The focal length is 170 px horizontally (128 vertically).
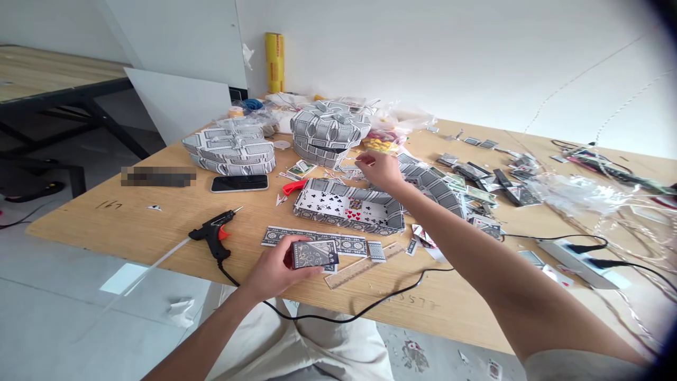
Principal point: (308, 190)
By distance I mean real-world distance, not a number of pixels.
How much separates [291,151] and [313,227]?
40.4cm

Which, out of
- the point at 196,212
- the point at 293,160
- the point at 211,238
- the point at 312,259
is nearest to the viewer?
the point at 312,259

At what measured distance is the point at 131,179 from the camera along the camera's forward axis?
467 millimetres

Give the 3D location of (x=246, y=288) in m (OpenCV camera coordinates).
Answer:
(-0.099, 0.207, 0.263)

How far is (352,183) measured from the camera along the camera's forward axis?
0.543m

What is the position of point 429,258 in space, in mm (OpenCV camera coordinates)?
(279, 213, 385)

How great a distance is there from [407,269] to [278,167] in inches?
19.81

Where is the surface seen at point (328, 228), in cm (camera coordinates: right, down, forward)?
(4.9, 13.0, 41.3)

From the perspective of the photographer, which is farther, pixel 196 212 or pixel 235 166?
pixel 235 166

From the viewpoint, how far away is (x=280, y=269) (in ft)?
0.902

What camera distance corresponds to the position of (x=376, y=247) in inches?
15.15

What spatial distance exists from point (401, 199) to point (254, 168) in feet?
1.279

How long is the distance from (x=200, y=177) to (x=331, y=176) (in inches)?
15.71

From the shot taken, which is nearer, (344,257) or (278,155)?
(344,257)

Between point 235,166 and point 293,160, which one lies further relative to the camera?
point 293,160

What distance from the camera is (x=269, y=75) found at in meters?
0.969

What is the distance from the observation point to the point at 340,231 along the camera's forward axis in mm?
410

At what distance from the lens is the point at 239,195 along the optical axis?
0.457m

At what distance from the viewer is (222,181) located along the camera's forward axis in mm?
586

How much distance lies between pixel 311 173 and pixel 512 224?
2.086 ft

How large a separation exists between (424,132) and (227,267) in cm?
116.1

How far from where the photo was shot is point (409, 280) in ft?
1.131

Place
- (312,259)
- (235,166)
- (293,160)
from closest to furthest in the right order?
(312,259) < (235,166) < (293,160)
